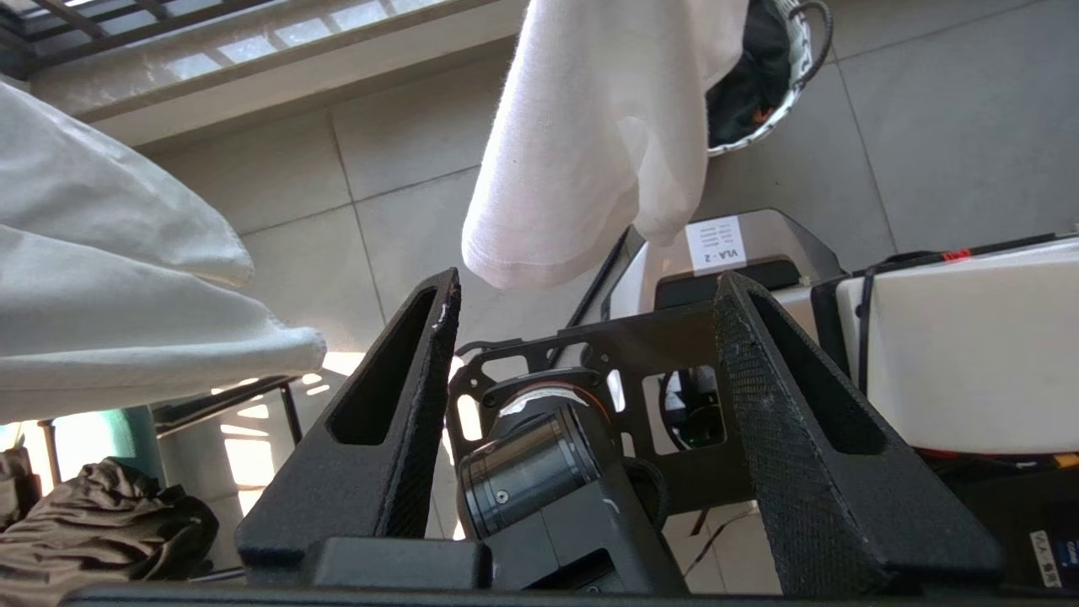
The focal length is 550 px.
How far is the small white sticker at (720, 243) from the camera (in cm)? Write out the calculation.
Actual span: about 10.6 cm
Edge pixels: (689, 250), (742, 239)
Span in the image = sqrt((742 - 689)^2 + (250 - 239)^2) = 54 px
Depth = focal length * actual span / span in the image = 550 * 10.6 / 54 = 108.0 cm
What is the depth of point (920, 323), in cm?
37.7
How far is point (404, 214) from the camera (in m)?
1.287
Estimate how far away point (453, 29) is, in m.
1.214
